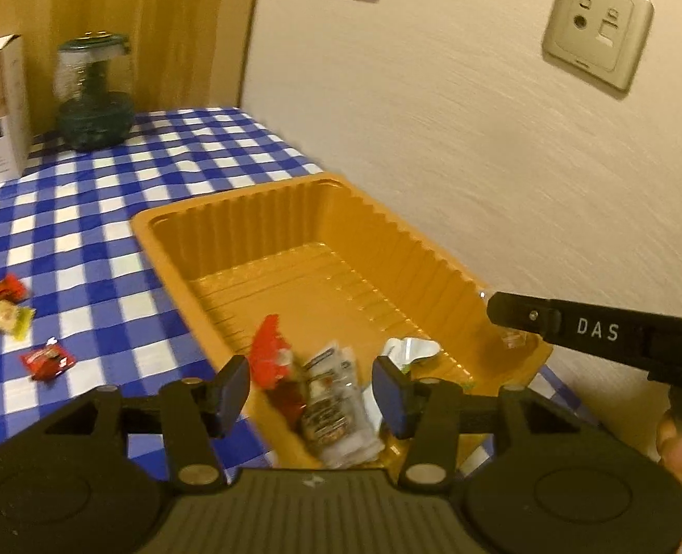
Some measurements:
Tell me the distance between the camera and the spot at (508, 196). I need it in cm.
33.3 cm
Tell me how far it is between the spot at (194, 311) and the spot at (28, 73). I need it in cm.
53.6 cm
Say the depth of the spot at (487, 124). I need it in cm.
32.8 cm
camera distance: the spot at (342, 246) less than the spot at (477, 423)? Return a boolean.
False
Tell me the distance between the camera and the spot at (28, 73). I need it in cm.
38.2 cm
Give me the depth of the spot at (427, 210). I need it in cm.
41.6 cm
